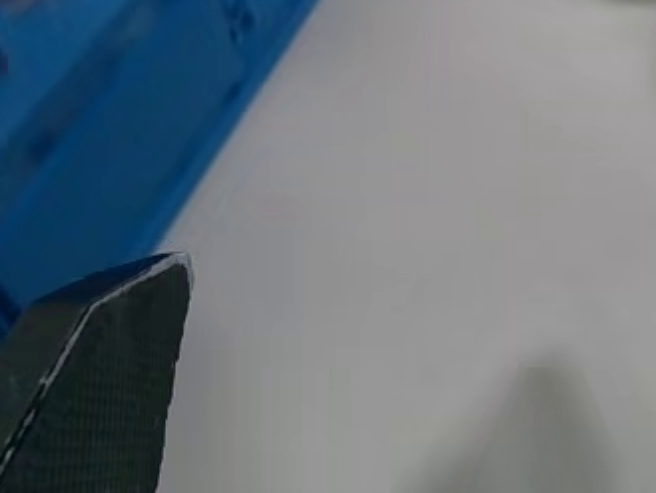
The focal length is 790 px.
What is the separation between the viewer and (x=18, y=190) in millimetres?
111

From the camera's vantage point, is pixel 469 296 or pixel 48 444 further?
pixel 469 296

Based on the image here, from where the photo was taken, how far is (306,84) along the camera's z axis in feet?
0.565

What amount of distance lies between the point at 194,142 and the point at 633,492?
98 mm

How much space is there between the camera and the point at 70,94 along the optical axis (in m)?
0.116

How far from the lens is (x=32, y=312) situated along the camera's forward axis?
77 millimetres

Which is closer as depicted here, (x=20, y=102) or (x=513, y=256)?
(x=20, y=102)

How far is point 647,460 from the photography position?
0.117 metres

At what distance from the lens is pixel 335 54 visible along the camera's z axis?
176mm

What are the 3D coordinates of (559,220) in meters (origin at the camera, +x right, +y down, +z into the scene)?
(0.043, -0.005, 0.143)

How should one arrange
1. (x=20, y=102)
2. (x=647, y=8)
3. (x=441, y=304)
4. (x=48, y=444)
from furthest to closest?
(x=647, y=8) > (x=441, y=304) > (x=20, y=102) > (x=48, y=444)

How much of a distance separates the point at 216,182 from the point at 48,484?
100 millimetres

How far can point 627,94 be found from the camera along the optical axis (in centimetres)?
15.8

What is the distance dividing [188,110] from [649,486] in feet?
0.331

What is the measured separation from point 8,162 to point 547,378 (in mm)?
86

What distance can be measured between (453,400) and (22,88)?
0.079 metres

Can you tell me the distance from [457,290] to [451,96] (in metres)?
0.048

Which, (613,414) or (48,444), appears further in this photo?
(613,414)

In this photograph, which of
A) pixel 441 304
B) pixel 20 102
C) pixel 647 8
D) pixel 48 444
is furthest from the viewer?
pixel 647 8

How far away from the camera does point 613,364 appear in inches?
4.96

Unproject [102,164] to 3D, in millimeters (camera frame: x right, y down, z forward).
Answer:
(-36, -13, 128)

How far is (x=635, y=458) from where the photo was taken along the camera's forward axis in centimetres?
11.7

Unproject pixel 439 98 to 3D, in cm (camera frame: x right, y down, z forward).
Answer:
(2.4, -3.1, 16.4)
